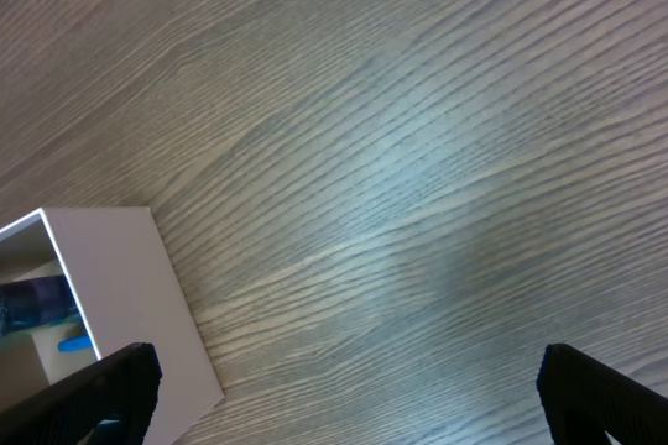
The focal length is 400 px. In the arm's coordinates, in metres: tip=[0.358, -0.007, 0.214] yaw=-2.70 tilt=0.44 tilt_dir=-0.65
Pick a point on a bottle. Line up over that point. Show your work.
Bottle: pixel (1, 309)
Spot straight below the gripper: (404, 255)
Error right in the image ≈ -0.283 m
Error up in the image ≈ -0.040 m
Image right, in the arm's axes = (cos(yaw), sin(yaw)) = (cos(-2.70), sin(-2.70)) = (-0.904, -0.427)
Image up, in the arm's axes = (-sin(yaw), cos(yaw)) = (0.427, -0.904)
Move = error right · image right + error up · image up = -0.283 · (-0.904, -0.427) + (-0.040) · (0.427, -0.904) = (0.239, 0.157) m
New position = tip + move = (0.358, -0.007) + (0.239, 0.157) = (0.597, 0.150) m
Length of the move = √(0.239² + 0.157²) = 0.286 m
Lined up to begin with (within 0.02 m)? 0.286 ≥ 0.02, so no
